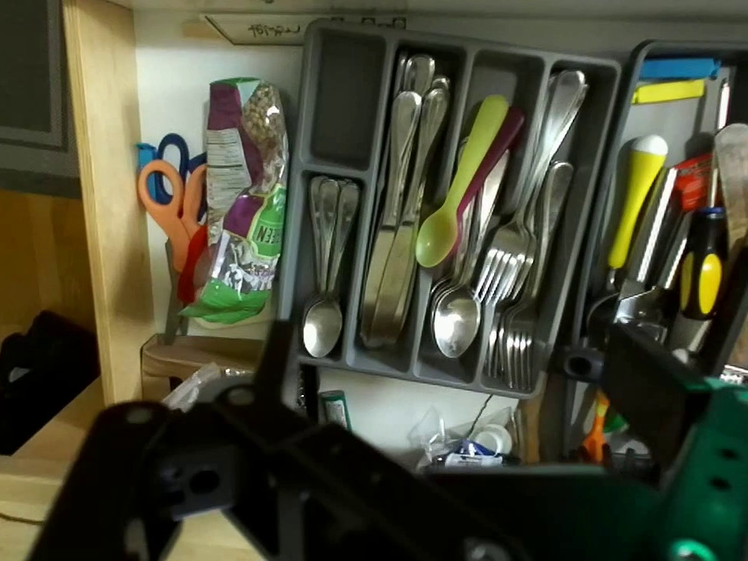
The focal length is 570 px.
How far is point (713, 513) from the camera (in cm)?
7.7
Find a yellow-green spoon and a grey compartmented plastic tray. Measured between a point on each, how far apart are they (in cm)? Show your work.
Yellow-green spoon: at (438, 232), depth ≈ 51.6 cm
Grey compartmented plastic tray: at (351, 51), depth ≈ 48.7 cm
Offset in the image plane ≈ 17.1 cm
Depth offset = 51.6 - 48.7 = 2.9 cm
Total distance = sqrt(offset in the image plane^2 + depth offset^2) = sqrt(17.1^2 + 2.9^2) = 17.3 cm
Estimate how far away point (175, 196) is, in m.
0.54
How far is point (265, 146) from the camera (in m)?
0.47
